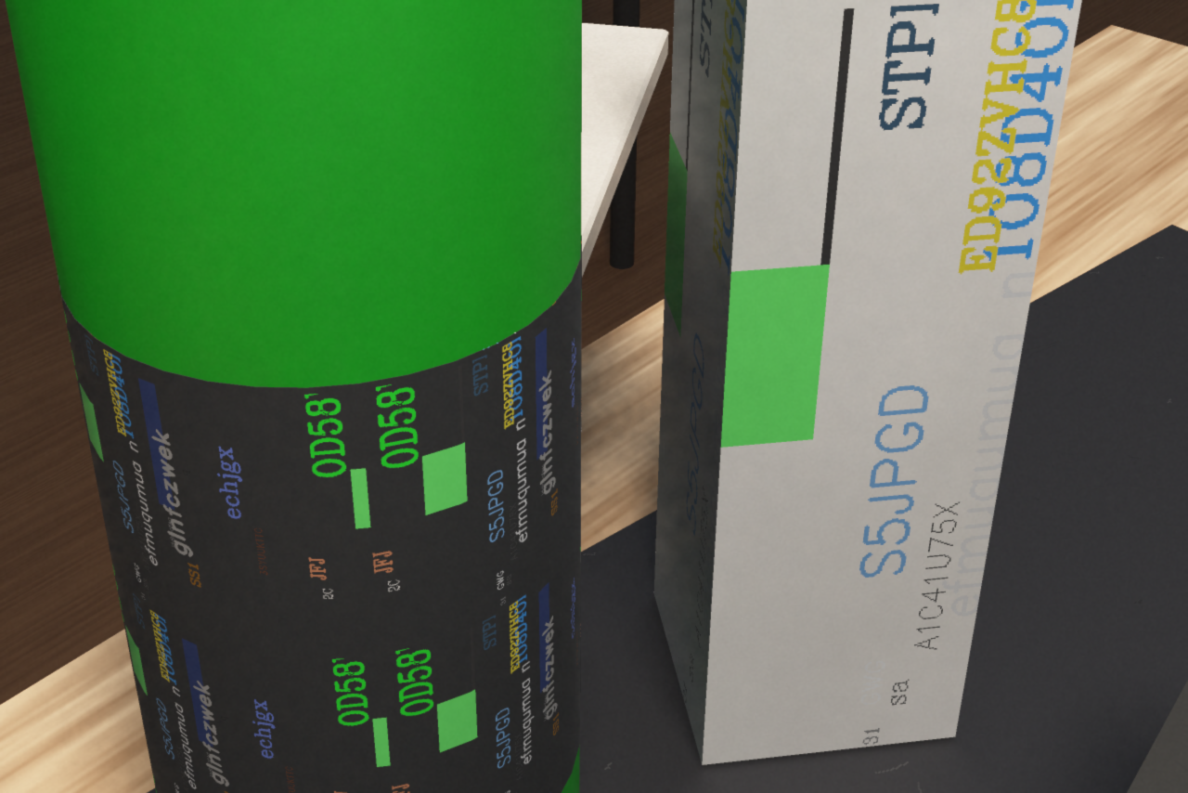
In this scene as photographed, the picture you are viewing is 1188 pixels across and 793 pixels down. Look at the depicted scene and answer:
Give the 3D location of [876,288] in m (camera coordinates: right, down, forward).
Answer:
(0.055, -0.021, 0.341)

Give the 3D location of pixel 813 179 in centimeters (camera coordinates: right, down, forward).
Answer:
(4.1, -4.0, 32.6)

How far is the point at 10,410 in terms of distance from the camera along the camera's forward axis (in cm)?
174.0

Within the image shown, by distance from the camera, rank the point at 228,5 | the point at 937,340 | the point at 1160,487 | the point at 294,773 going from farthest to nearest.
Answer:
the point at 1160,487 → the point at 937,340 → the point at 294,773 → the point at 228,5

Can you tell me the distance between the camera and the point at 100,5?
23.4cm

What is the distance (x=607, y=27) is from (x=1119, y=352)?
21.4cm

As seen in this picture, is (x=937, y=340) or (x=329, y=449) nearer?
(x=329, y=449)

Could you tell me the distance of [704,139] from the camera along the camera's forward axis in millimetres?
348

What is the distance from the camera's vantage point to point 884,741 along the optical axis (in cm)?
41.4

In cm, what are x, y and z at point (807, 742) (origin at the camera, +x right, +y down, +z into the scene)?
(5.0, 8.1, 41.0)

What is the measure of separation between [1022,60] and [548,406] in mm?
109

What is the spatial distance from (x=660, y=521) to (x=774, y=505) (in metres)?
0.075

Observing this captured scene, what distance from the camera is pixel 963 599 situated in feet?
1.287

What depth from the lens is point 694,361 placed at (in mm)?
378

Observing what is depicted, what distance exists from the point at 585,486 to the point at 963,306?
177mm

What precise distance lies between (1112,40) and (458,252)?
584mm

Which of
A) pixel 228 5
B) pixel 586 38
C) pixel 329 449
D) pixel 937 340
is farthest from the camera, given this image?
pixel 586 38

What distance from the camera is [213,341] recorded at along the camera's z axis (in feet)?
0.851

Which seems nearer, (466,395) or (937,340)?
(466,395)

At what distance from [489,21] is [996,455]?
0.569ft

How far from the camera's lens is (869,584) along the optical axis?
38.5 centimetres

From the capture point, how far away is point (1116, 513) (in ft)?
1.609
